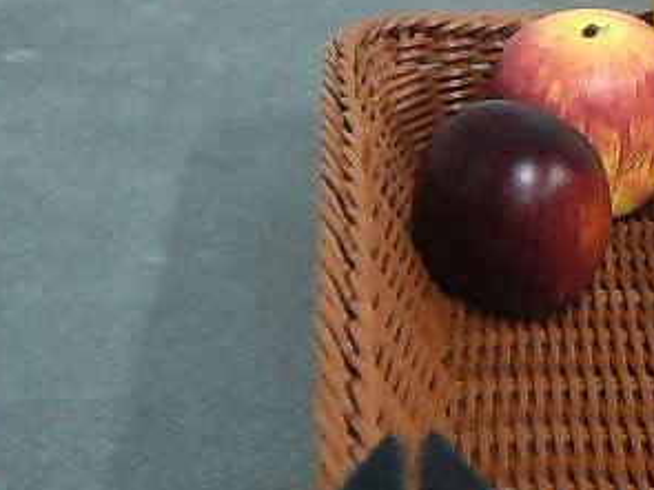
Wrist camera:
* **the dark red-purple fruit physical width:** 6 cm
